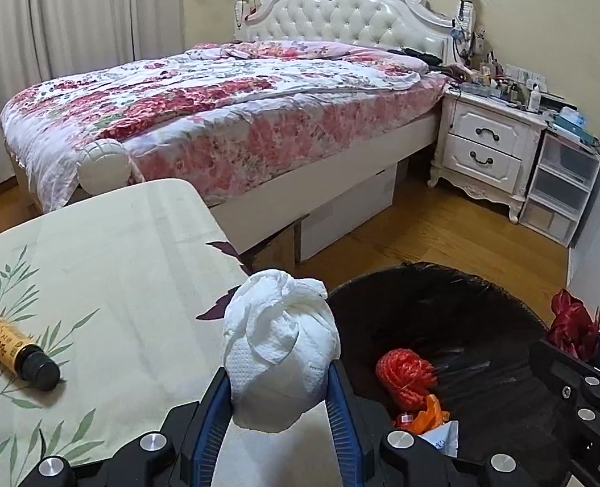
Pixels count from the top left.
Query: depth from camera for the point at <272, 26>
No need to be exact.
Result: 237 centimetres
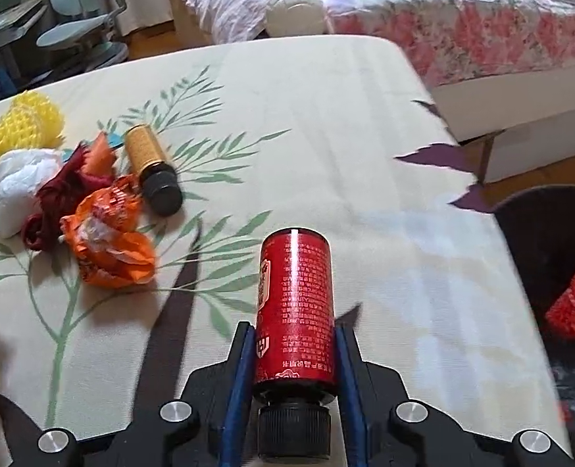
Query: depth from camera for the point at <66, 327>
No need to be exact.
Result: 16 centimetres
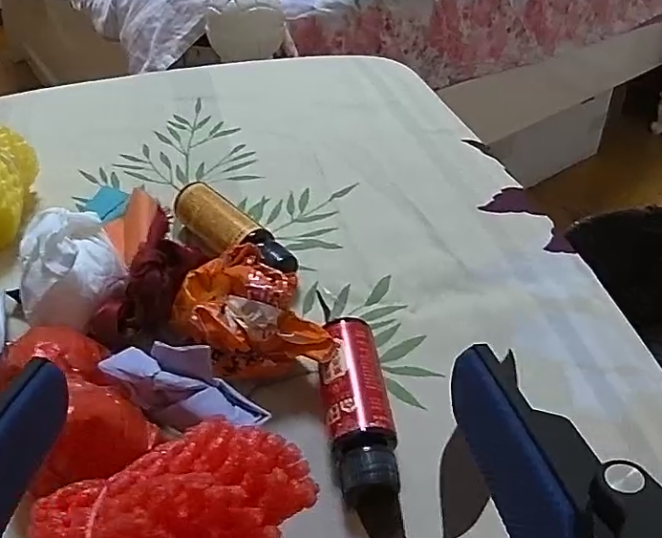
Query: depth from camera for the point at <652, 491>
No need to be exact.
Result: 7 centimetres
